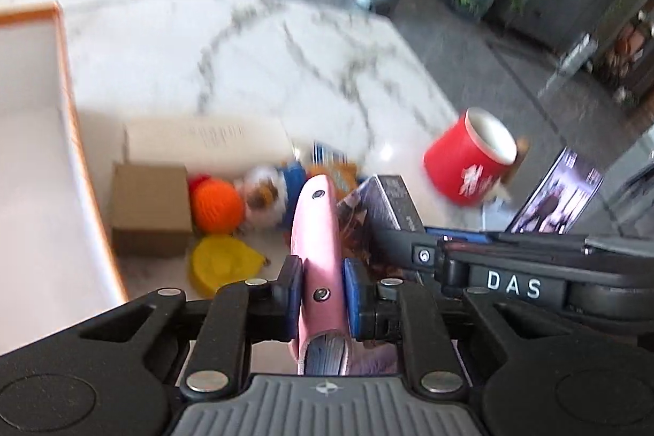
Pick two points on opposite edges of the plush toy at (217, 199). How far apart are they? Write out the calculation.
Real span ≈ 4.2 cm
Edges: (217, 179), (217, 233)
Span in pixels = 233 − 179 = 54 px
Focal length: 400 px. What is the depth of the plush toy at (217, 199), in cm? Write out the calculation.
Distance = focal length × real span ÷ span in pixels = 400 × 4.2 ÷ 54 = 31.1 cm
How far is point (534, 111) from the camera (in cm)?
195.1
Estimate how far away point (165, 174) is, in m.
0.283
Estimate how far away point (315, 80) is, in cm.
51.6
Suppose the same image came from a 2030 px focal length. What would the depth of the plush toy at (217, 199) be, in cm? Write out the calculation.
Distance = focal length × real span ÷ span in pixels = 2030 × 4.2 ÷ 54 = 157.9 cm
